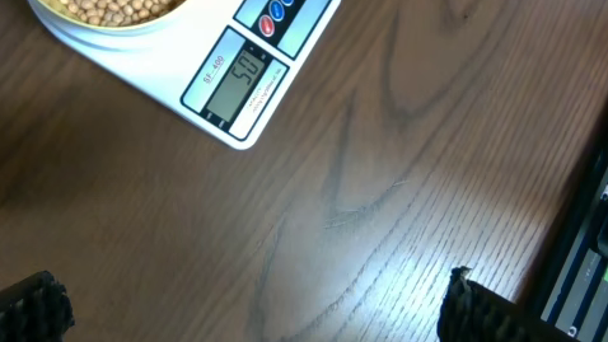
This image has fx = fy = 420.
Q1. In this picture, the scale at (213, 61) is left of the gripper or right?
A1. left

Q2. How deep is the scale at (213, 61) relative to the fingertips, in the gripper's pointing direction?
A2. 22.7cm

